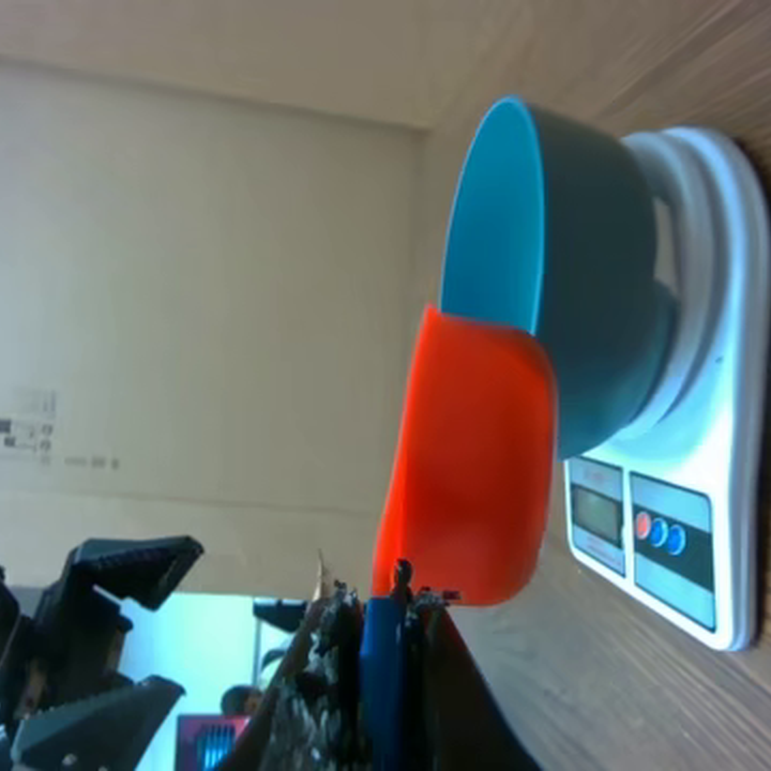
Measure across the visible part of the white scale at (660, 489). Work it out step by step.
Actual size: about 21.2 cm
Opposite edges: (657, 611), (687, 130)
Size in the image = sqrt((687 - 657)^2 + (611 - 130)^2) = 482 px
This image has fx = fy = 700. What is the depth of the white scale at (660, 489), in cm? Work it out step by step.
Distance = focal length * actual size / size in the image = 700 * 21.2 / 482 = 30.8 cm
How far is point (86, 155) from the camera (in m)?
1.007
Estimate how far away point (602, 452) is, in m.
0.360
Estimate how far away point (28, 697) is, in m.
0.382
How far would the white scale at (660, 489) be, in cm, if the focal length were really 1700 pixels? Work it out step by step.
Distance = focal length * actual size / size in the image = 1700 * 21.2 / 482 = 74.8 cm
